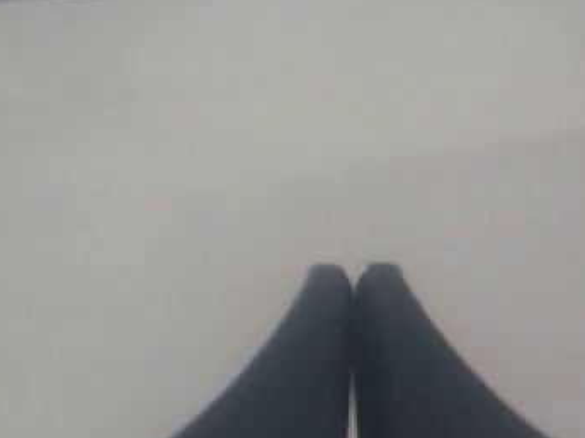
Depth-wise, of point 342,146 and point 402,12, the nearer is point 342,146.
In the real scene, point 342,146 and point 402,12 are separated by 6.8 inches, point to point.
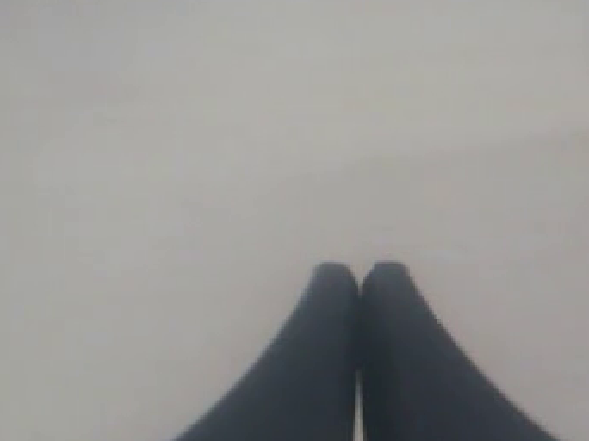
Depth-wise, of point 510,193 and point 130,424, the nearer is point 130,424.
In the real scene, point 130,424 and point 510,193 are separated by 8.2 inches, point to point.
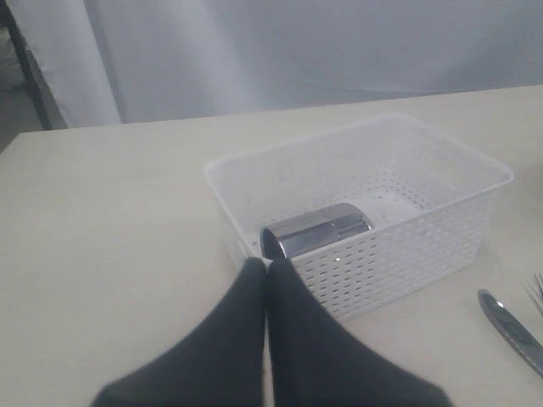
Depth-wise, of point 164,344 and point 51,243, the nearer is point 164,344.
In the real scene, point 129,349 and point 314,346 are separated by 11.5 inches, point to point.
